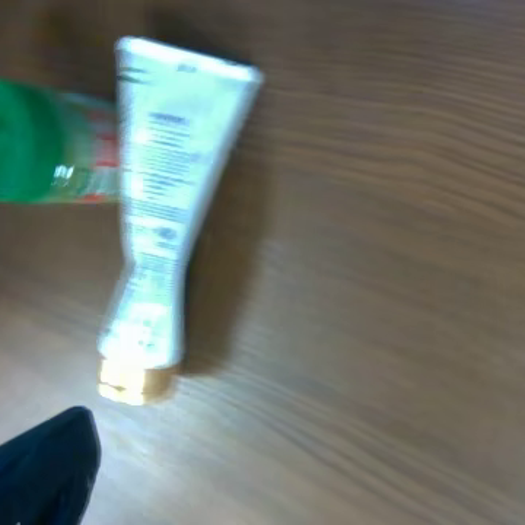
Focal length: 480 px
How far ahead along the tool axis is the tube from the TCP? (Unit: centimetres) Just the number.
21.2
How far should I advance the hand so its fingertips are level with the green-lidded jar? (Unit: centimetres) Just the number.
18.5
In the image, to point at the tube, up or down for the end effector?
up
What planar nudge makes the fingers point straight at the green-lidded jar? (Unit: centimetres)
left: 15.7, then up: 2.9
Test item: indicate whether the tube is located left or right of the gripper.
left
